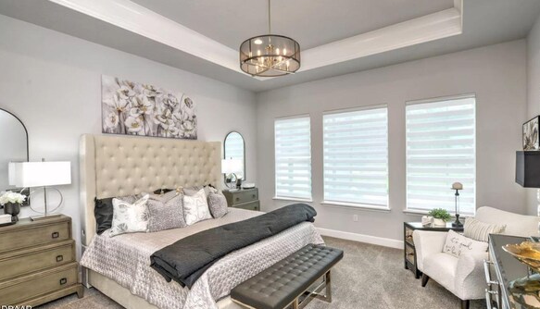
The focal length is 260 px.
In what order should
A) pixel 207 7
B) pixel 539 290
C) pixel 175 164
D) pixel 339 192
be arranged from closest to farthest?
1. pixel 539 290
2. pixel 207 7
3. pixel 175 164
4. pixel 339 192

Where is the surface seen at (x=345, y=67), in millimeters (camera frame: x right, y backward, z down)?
(1222, -4302, -1411)

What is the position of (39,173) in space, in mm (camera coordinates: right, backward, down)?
(-2225, -2506, 184)

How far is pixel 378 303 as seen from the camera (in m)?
2.66

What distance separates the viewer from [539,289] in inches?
47.6

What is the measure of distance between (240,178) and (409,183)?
2.97 m

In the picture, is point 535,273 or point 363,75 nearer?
point 535,273

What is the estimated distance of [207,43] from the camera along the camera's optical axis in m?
3.89

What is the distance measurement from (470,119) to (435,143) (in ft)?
1.71

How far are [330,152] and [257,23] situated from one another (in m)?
2.57

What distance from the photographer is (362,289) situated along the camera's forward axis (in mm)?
2952

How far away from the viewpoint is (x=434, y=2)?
3.05 m

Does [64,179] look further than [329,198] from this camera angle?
No

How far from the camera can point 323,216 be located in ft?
16.4

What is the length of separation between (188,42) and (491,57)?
405 cm

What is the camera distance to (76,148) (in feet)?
10.2

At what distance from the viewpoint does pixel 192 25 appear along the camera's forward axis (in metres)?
3.46

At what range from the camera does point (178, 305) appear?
1990mm

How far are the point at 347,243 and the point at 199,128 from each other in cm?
320

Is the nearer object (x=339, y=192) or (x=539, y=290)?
(x=539, y=290)

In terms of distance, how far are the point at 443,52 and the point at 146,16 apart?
13.0ft

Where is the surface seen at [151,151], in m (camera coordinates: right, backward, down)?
(-1.66, -3.68, -0.04)

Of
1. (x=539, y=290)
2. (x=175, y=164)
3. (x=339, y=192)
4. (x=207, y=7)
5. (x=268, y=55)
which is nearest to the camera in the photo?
(x=539, y=290)
